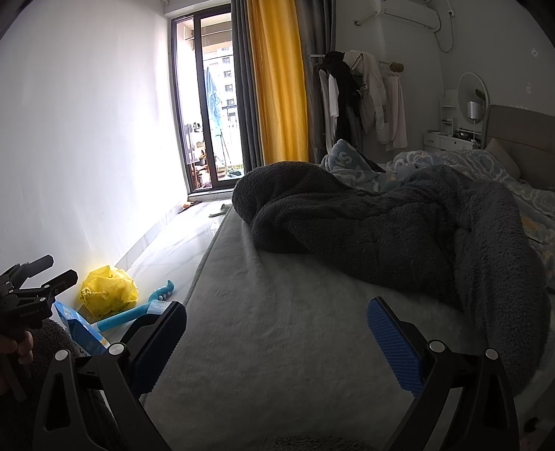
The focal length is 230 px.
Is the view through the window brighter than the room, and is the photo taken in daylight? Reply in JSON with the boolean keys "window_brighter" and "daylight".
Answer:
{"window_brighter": true, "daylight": true}
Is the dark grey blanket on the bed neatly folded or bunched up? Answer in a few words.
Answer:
Bunched up
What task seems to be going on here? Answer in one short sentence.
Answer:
Someone seems to be making or tidying a bed.
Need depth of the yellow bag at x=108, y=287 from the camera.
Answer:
855 mm.
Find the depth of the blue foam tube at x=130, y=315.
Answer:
814 mm.
